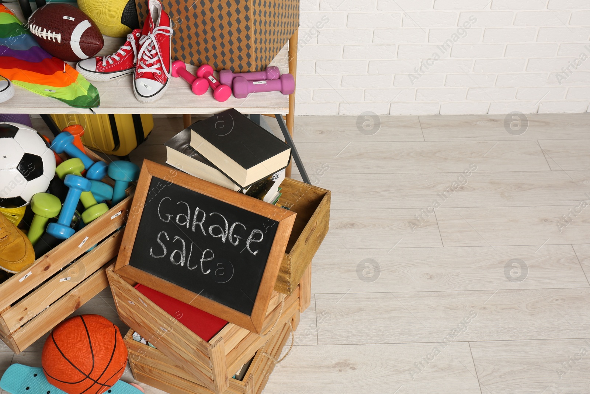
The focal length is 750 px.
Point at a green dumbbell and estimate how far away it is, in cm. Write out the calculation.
Location: (85, 195)
Edges: (65, 160), (97, 218)
Span in pixels = sqrt((97 - 65)^2 + (218 - 160)^2) = 66 px
Physical span ≈ 17.1 cm
Distance = focal length * physical span / span in pixels = 750 * 17.1 / 66 = 194.3 cm
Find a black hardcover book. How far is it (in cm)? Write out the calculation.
Location: (239, 147)
Edges: (190, 126), (286, 166)
Span in pixels = sqrt((286 - 190)^2 + (166 - 126)^2) = 104 px
Physical span ≈ 24.8 cm
Distance = focal length * physical span / span in pixels = 750 * 24.8 / 104 = 178.8 cm
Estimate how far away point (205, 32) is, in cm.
189.9
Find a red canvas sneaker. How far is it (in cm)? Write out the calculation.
Location: (113, 61)
Edges: (84, 77), (138, 46)
Span in pixels = sqrt((138 - 84)^2 + (77 - 46)^2) = 62 px
Physical span ≈ 15.8 cm
Distance = focal length * physical span / span in pixels = 750 * 15.8 / 62 = 191.1 cm
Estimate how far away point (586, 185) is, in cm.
268.6
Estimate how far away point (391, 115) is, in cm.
301.6
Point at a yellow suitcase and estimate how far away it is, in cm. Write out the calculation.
Location: (109, 130)
Edges: (54, 120), (148, 135)
Span in pixels = sqrt((148 - 54)^2 + (135 - 120)^2) = 95 px
Physical span ≈ 31.6 cm
Distance = focal length * physical span / span in pixels = 750 * 31.6 / 95 = 249.5 cm
